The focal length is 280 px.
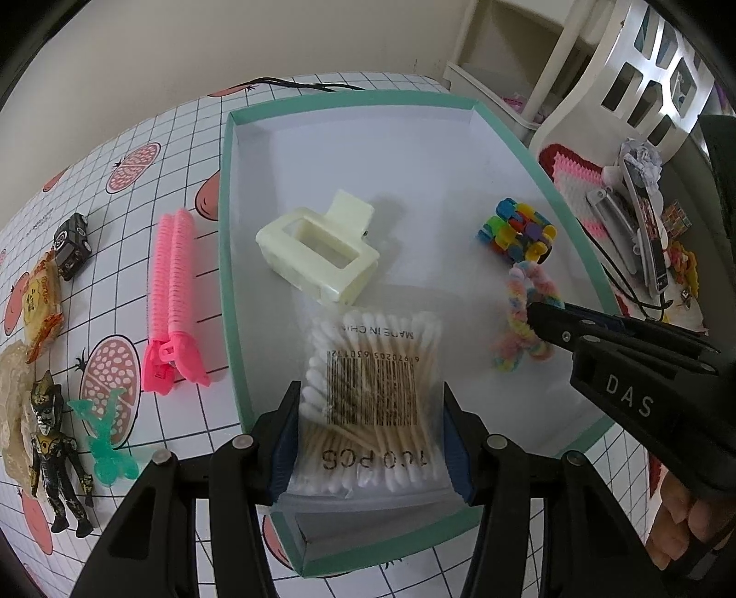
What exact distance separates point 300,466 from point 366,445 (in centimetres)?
2.5

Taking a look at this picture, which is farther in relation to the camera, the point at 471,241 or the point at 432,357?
the point at 471,241

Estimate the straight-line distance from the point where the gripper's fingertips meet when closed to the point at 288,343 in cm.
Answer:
4.4

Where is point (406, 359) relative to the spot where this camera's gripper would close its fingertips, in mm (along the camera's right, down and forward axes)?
(14, -18, -28)

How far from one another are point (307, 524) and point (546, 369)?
15.7cm

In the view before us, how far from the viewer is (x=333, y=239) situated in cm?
13.1

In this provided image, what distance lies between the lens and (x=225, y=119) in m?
0.201

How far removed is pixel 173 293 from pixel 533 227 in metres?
0.195

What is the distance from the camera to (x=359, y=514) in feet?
0.356

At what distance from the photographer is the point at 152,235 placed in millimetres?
149

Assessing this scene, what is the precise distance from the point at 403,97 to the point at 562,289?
0.209 meters

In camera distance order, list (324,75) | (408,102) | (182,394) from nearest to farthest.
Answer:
(182,394)
(408,102)
(324,75)

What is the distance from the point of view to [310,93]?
22.9 cm

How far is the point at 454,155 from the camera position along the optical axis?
0.654 feet

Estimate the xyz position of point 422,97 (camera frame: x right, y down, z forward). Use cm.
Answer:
(5.0, -20.0, 20.0)

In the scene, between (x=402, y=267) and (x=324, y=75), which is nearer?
(x=402, y=267)

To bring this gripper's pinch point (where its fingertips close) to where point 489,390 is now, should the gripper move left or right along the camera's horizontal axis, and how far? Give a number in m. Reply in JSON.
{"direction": "right", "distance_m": 0.065}

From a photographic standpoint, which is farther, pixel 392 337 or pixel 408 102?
pixel 408 102

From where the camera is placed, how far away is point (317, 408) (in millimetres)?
95

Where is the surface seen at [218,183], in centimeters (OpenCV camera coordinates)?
(-10.9, -9.6, 17.0)

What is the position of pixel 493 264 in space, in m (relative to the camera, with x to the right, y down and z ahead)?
(0.079, -0.032, 0.165)

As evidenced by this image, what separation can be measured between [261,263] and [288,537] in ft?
0.441

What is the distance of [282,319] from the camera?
0.448 ft

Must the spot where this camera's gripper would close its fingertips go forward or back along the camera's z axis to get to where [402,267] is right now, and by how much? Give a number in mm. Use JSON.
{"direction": "forward", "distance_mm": 26}

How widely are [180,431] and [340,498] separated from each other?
0.298 feet

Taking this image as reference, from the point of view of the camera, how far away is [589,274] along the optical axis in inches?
6.32

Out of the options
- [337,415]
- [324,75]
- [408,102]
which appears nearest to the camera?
[337,415]
